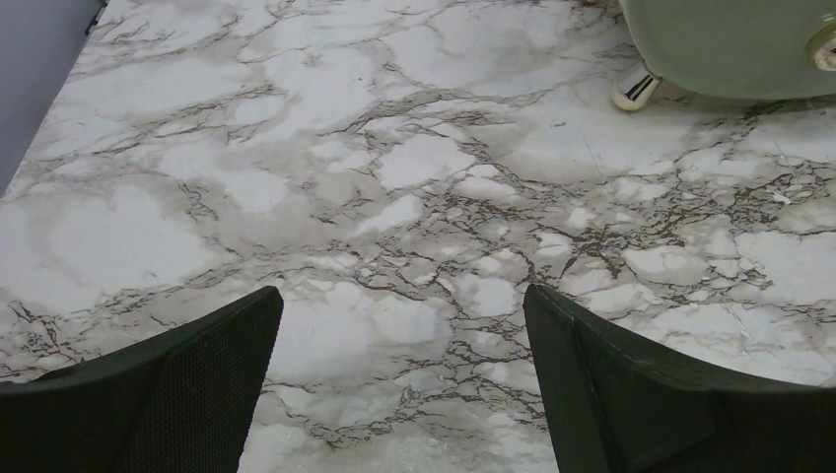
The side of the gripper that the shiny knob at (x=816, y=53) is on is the right.
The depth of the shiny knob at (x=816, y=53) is 8 in.
